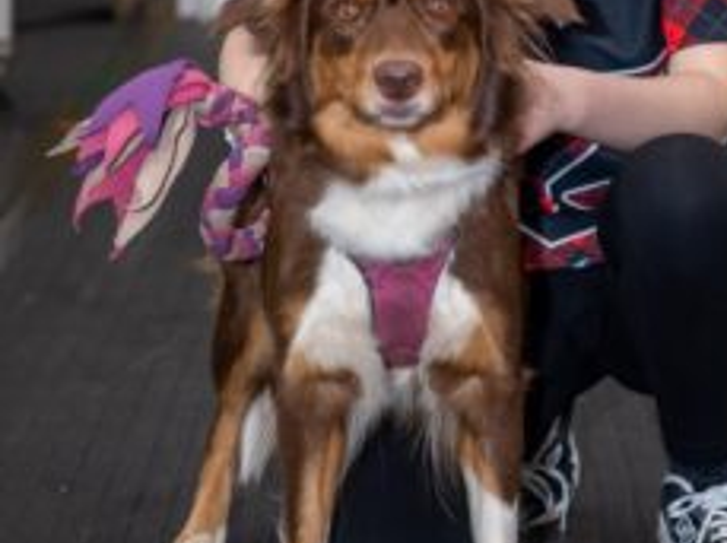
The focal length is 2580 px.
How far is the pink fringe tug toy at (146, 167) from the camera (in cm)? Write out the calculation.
Endpoints: (51, 153), (269, 153)
True size ≈ 23.1 cm
Size in pixels = 269 - 51 = 218 px
Distance = focal length × true size / size in pixels = 2580 × 23.1 / 218 = 273.4 cm
